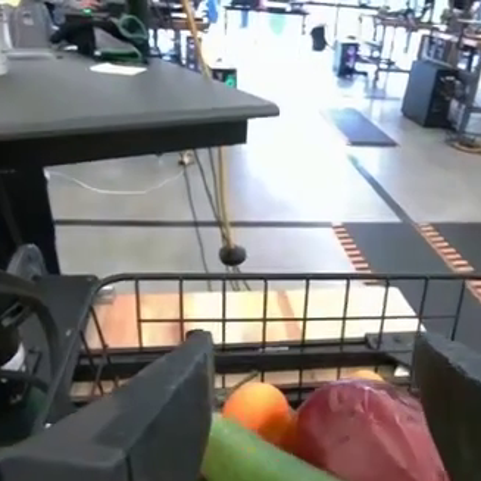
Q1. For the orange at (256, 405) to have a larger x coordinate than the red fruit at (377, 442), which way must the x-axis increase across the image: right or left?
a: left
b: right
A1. a

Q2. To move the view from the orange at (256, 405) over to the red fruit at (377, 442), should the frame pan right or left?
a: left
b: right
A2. b

